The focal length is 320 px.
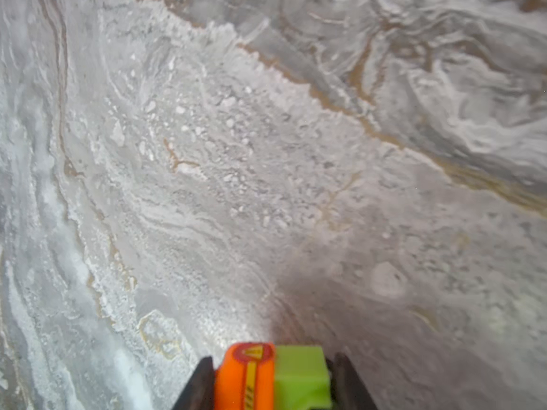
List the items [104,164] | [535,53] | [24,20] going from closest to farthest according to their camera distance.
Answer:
1. [535,53]
2. [104,164]
3. [24,20]

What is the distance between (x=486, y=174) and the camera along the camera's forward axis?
0.305 feet

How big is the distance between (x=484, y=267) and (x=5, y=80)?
9.42 inches

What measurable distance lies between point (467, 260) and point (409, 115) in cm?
4.4

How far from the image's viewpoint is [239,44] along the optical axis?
0.121 m

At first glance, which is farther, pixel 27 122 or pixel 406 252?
pixel 27 122

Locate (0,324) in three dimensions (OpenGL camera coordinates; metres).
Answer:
(-0.149, -0.060, -0.173)

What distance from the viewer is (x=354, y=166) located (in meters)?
0.106

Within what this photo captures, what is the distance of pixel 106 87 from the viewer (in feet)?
0.479

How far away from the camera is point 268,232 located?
4.61 inches

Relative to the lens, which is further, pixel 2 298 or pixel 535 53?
pixel 2 298

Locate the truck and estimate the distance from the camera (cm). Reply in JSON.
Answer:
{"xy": [272, 406], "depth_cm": 8.2}

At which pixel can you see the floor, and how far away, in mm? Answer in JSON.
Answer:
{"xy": [258, 163], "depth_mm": 119}

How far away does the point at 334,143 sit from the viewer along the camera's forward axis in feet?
0.355

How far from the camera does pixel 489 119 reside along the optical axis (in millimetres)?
92

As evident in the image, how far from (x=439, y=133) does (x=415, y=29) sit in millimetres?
32

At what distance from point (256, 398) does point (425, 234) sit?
0.066 meters

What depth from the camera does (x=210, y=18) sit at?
12.6cm

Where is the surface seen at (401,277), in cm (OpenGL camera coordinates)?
(4.0, -2.1, -10.1)
